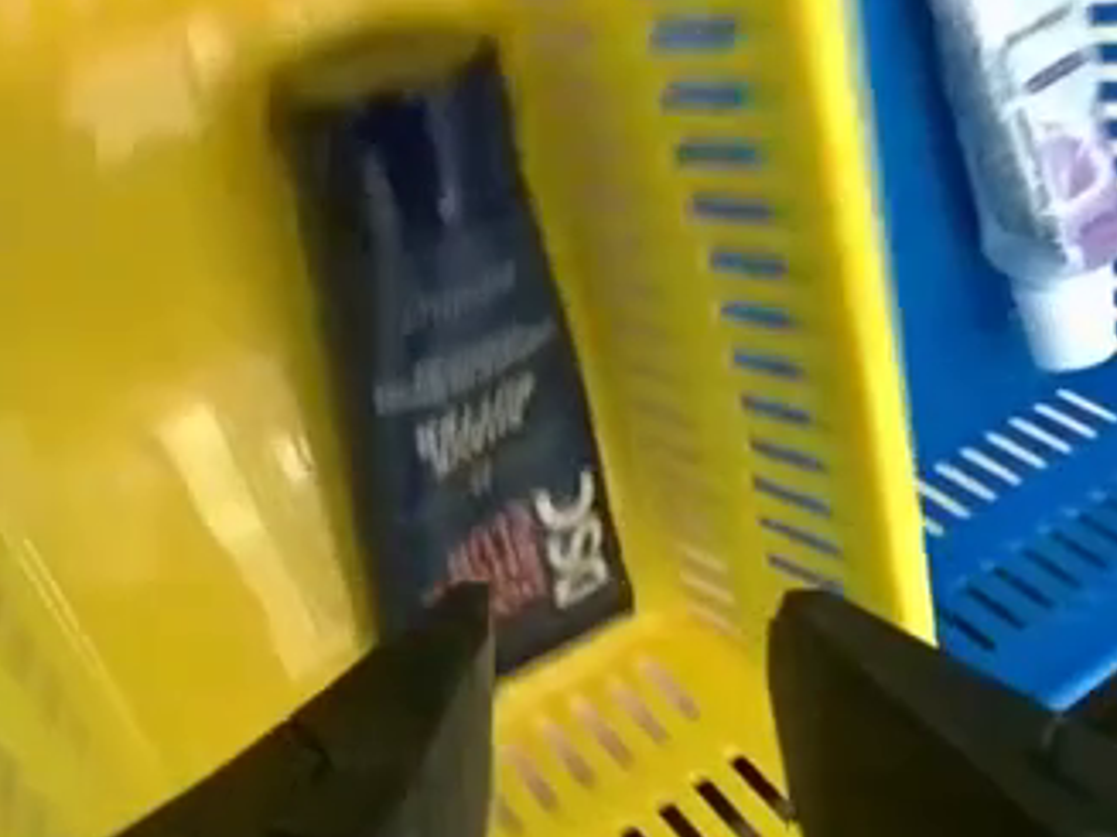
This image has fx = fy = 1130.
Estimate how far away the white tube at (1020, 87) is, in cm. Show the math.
Real size ~ 2.3 cm
Opposite edges: (951, 103), (1095, 70)
Apparent size = sqrt((1095 - 951)**2 + (103 - 70)**2) = 148 px
Distance = focal length * real size / apparent size = 1130 * 2.3 / 148 = 17.6 cm
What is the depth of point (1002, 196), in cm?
18.9
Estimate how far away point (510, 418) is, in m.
0.157
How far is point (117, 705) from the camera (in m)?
0.160
